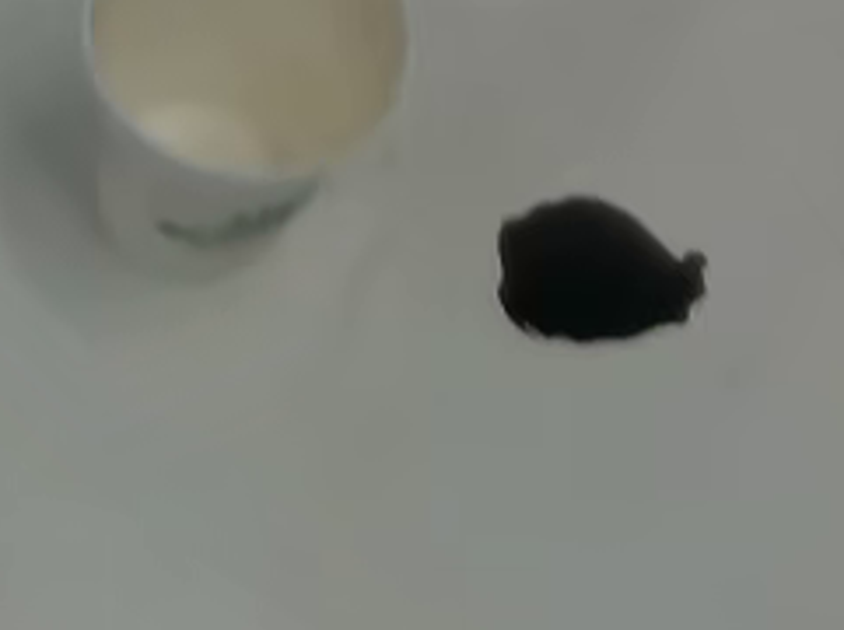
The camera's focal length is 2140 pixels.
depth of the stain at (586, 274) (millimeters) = 686
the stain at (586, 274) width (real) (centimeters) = 4.7
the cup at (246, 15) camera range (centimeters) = 60.2
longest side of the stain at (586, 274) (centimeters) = 6.6
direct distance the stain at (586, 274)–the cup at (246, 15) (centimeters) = 15.5
